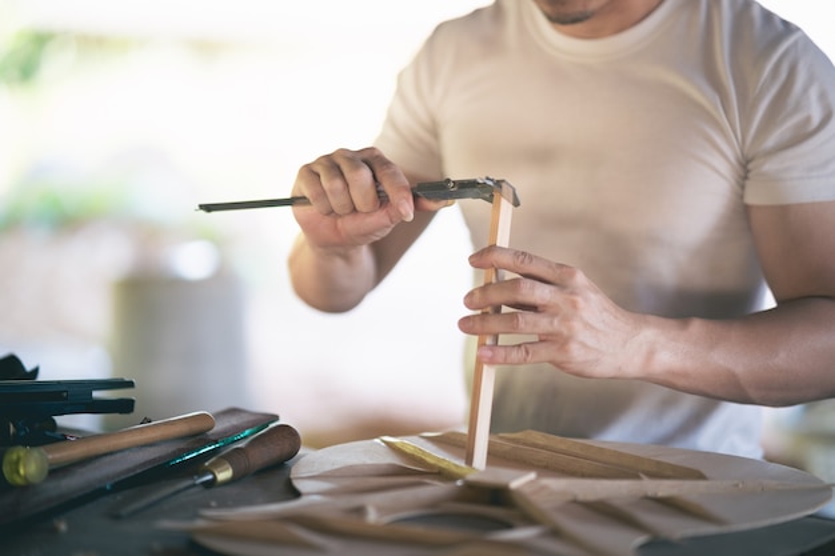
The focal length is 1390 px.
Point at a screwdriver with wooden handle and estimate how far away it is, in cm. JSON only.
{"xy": [228, 466], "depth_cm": 110.4}
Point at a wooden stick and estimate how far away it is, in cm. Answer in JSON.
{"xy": [486, 371], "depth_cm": 116.0}
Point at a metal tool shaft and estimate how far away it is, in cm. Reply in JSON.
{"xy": [419, 191], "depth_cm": 115.8}
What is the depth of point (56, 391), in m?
1.150
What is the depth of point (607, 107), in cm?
143.1
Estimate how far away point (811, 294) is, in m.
1.278
